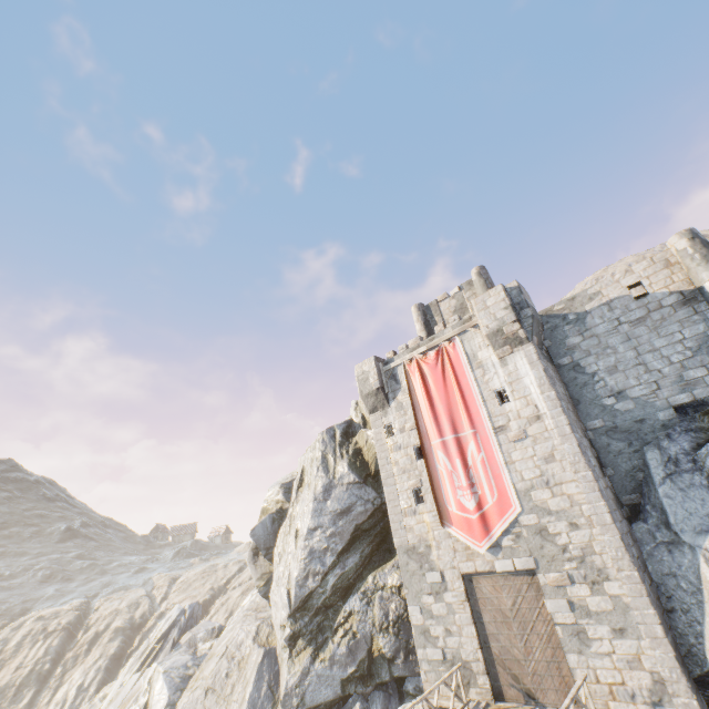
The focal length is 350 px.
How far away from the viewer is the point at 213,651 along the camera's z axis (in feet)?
85.1

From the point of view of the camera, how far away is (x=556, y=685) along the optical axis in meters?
11.7

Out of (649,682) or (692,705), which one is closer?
(692,705)

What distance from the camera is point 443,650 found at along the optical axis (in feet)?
46.3

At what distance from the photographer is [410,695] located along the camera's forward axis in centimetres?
1614

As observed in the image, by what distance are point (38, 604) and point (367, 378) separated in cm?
6678

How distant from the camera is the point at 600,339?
1558 centimetres

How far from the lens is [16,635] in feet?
137

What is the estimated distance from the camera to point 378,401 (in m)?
19.1

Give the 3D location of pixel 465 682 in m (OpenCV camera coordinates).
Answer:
(4.19, 12.36, 13.34)

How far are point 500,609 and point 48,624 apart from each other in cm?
5802

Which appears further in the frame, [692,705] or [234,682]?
[234,682]

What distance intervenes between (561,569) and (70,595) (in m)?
72.7

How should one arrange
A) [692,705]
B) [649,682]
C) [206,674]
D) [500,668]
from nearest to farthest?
1. [692,705]
2. [649,682]
3. [500,668]
4. [206,674]

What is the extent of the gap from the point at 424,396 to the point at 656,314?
9.99 metres

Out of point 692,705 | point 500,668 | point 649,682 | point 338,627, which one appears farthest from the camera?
point 338,627

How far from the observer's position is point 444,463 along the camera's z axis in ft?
51.3

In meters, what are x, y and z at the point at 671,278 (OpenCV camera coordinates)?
(12.90, -3.08, 14.41)

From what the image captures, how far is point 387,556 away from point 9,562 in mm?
86324

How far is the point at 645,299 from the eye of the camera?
48.7ft

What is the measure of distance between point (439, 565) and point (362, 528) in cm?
551

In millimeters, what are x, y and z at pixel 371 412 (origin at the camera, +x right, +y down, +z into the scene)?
(939, 3181, 19391)

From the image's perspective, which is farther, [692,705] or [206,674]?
[206,674]
